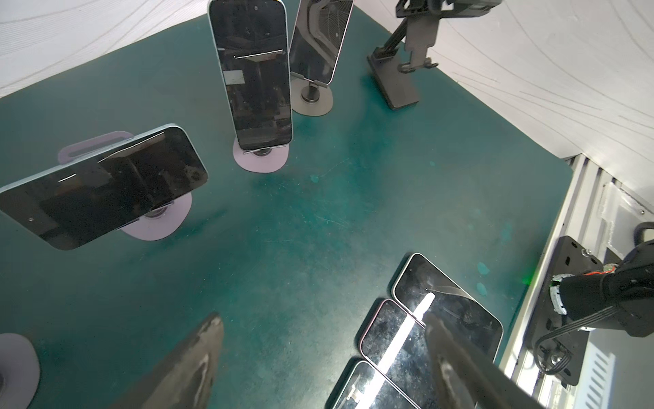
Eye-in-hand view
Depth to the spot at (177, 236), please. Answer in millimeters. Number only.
292
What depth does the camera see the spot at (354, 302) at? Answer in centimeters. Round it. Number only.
30
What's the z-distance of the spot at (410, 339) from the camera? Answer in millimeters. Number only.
287
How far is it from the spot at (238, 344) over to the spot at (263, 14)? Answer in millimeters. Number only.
322
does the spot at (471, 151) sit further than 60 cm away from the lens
no
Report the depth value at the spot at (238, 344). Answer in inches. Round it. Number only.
10
